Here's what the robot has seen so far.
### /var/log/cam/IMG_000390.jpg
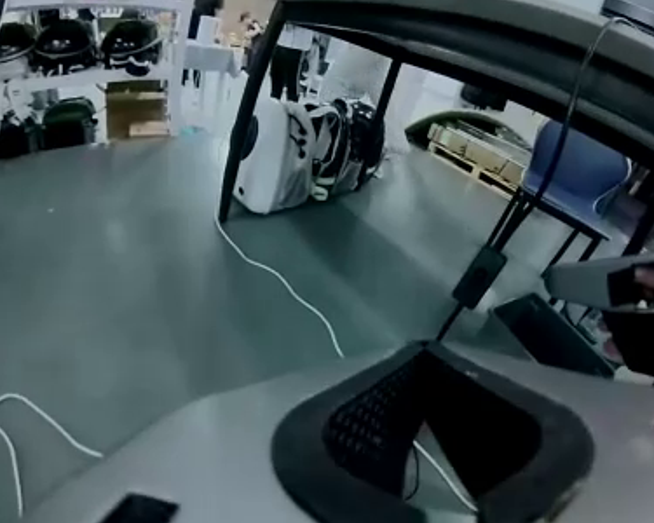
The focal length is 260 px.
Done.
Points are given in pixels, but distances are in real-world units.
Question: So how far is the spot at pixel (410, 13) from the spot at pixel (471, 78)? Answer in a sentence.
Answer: It's about 18.6 in.

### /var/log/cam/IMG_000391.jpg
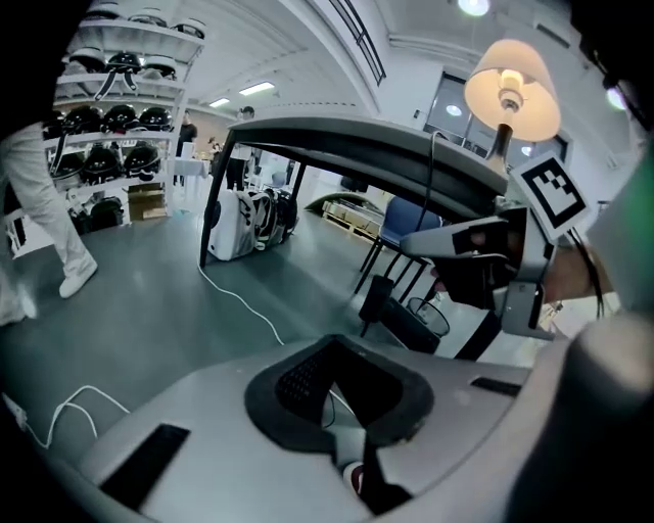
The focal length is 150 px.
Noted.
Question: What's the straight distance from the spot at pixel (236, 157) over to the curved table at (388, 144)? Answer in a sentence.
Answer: They're about 109.6 in apart.

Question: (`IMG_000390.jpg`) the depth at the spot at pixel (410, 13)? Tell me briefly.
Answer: About 10.5 in from the camera.

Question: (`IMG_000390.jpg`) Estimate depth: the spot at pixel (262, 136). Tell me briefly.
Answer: Close to 33.8 in.

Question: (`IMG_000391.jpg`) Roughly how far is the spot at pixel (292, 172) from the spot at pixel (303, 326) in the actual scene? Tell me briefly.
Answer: Close to 162.6 in.

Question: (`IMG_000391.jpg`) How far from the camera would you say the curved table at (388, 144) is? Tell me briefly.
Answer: Maybe 9.7 in.

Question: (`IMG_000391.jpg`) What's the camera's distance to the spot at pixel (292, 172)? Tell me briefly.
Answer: Maybe 146.7 in.

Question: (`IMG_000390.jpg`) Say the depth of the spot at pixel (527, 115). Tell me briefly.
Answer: 81.2 in from the camera.

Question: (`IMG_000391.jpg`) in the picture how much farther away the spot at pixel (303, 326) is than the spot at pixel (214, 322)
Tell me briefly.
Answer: 6.1 in.

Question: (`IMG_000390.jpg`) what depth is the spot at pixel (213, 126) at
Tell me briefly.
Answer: Close to 67.5 in.

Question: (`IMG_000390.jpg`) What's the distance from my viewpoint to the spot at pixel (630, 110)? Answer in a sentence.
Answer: I'd estimate 4.7 in.

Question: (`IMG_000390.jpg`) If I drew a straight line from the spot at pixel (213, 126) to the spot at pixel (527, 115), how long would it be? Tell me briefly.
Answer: About 121.4 in.

